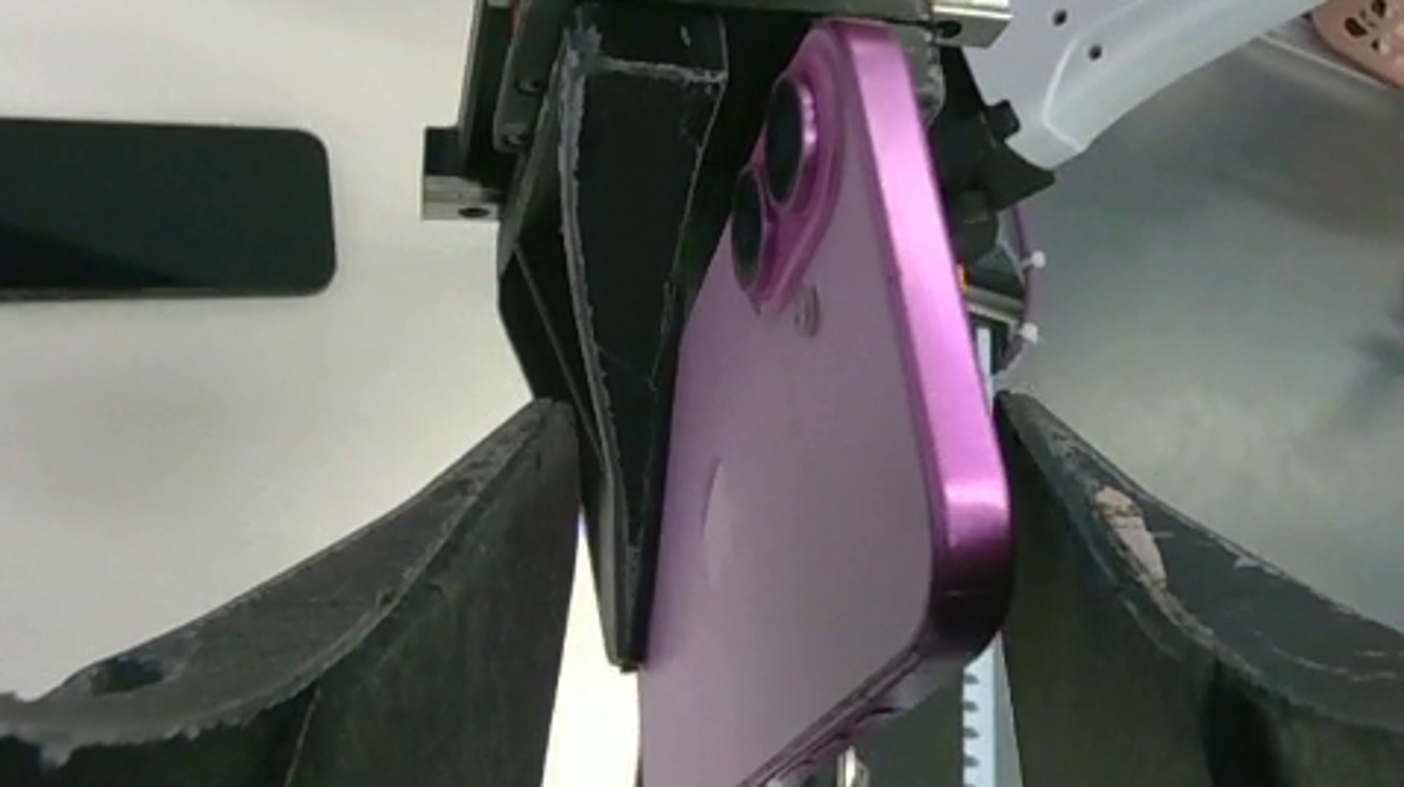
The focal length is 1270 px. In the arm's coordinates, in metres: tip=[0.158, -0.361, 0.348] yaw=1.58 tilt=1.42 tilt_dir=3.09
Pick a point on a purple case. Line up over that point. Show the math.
Purple case: pixel (882, 568)
Where the gripper would land: (779, 414)
Offset right in the picture ≈ 0.006 m
Offset up in the picture ≈ -0.022 m
Picture right, in the arm's axes = (cos(yaw), sin(yaw)) = (cos(1.58), sin(1.58)) = (-0.009, 1.000)
Picture up, in the arm's axes = (-sin(yaw), cos(yaw)) = (-1.000, -0.009)
Move = offset right * picture right + offset up * picture up = 0.006 * (-0.009, 1.000) + (-0.022) * (-1.000, -0.009) = (0.022, 0.006) m
Goal = tip + move = (0.158, -0.361) + (0.022, 0.006) = (0.180, -0.355) m
Length of the move = sqrt(0.022^2 + 0.006^2) = 0.023 m
Lined up to begin with (within 0.02 m)? 0.023 >= 0.02, so no
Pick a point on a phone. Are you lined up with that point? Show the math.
Phone: pixel (45, 209)
Where the gripper would land: (779, 414)
Offset right in the picture ≈ -0.154 m
Offset up in the picture ≈ 0.184 m
Picture right, in the arm's axes = (cos(yaw), sin(yaw)) = (cos(1.58), sin(1.58)) = (-0.009, 1.000)
Picture up, in the arm's axes = (-sin(yaw), cos(yaw)) = (-1.000, -0.009)
Move = offset right * picture right + offset up * picture up = -0.154 * (-0.009, 1.000) + 0.184 * (-1.000, -0.009) = (-0.183, -0.156) m
Goal = tip + move = (0.158, -0.361) + (-0.183, -0.156) = (-0.025, -0.517) m
Length of the move = sqrt((-0.183)^2 + (-0.156)^2) = 0.240 m
Lined up (within 0.02 m)? 0.240 >= 0.02, so no
